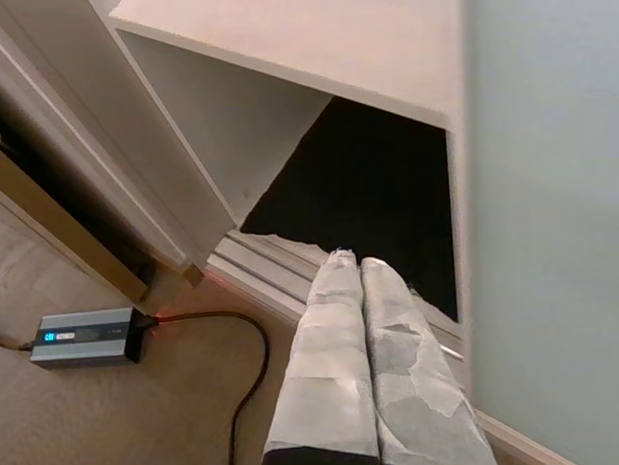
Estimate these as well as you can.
Query: Planning a pinch grasp: is the grey power box narrower than the 20 cm finger gap?
Result: yes
Query: Can you estimate how long the grey power box is? Tell me briefly.
Result: Looks like 23.8 cm.
Query: What is the distance between the camera and the grey power box? Tell me briefly.
Result: Somewhere near 107.9 cm.
